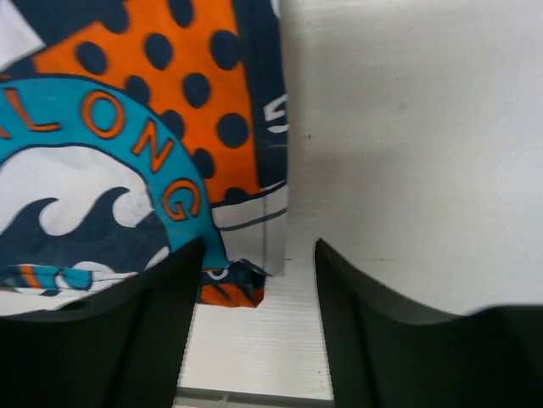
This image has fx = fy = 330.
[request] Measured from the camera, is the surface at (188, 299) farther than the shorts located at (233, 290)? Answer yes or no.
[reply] no
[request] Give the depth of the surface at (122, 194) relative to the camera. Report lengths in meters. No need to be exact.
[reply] Depth: 0.14 meters.
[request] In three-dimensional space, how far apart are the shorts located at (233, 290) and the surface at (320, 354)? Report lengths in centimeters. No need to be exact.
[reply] Around 11 centimeters.
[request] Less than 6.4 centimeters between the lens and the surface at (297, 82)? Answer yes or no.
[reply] no
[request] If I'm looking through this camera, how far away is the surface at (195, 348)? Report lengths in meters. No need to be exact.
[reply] Close to 0.24 meters.
